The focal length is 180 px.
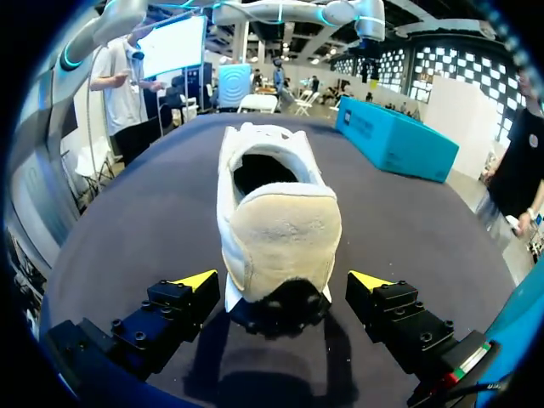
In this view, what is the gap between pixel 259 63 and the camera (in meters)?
4.175

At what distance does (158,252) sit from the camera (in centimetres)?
16.7

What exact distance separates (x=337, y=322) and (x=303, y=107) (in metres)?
4.443

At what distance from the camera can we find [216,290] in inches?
4.63

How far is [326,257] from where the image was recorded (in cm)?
8.1

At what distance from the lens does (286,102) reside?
10.780ft

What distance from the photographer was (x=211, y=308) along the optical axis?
104 mm

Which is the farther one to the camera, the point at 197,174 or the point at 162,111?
the point at 162,111

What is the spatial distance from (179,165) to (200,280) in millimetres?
314

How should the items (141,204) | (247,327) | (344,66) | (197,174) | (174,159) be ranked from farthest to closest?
(344,66)
(174,159)
(197,174)
(141,204)
(247,327)

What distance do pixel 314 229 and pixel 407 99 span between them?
755.6cm

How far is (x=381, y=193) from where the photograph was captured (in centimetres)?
30.1

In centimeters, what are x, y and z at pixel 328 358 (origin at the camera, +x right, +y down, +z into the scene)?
(3.6, 12.3, 10.5)

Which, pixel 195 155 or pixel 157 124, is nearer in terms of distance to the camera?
pixel 195 155

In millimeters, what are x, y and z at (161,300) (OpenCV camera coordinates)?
(-60, 45, 64)

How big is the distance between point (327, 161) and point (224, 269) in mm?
314

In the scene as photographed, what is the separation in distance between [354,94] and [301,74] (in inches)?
81.18

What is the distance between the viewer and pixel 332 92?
5.146 m

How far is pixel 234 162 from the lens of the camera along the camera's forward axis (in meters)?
0.131

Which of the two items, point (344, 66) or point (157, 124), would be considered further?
point (344, 66)

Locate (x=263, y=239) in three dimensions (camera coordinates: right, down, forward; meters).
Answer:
(-0.009, 0.013, 0.074)

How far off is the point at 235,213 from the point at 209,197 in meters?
0.188

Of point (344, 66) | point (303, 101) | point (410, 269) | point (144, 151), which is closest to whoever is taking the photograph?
point (410, 269)
